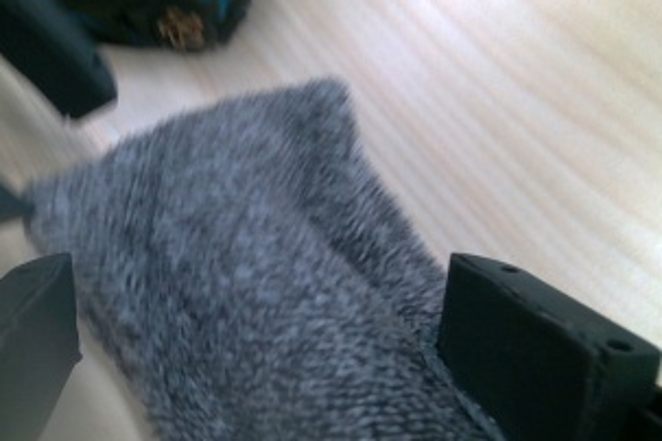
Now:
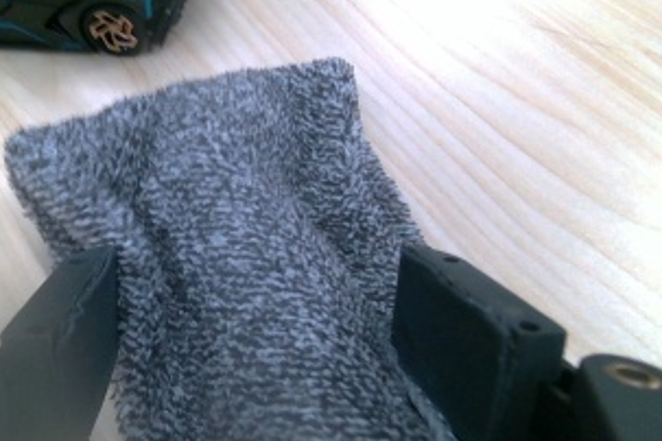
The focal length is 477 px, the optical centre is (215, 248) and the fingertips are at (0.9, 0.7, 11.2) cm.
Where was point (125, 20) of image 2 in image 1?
[196, 21]
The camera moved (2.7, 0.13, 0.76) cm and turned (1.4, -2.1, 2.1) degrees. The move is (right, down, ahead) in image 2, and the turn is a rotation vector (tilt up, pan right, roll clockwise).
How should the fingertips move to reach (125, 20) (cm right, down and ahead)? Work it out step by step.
Match in image 1: (196, 21)
Lens distortion: small
Without the rotation = (196, 21) rotated by (-1.4, 2.1, -2.1) degrees = (206, 36)
Disparity in x = 206 - 125 = 81 px
Pixels from centre = 206 - 215 = -9 px
Depth = (focal length * move right - pixels from centre * move ahead) / disparity = (477 * 2.7 - (-9) * 0.76) / 81 = (1287.9 - (-6.84)) / 81 = 1294.74 / 81 = 16.0 cm
Right of the camera = (x - centre x) * depth / focal length = (125 - 215) * 16.0 / 477 = -3.0 cm
Down from the camera = (y - centre y) * depth / focal length = (20 - 248) * 16.0 / 477 = -7.6 cm
From the fingertips = (right, down, depth) - fingertips = (-3.0, -7.6, 16.0) - (0.9, 0.7, 11.2) = (-3.9, -8.3, 4.8) cm
Between the fingers? no
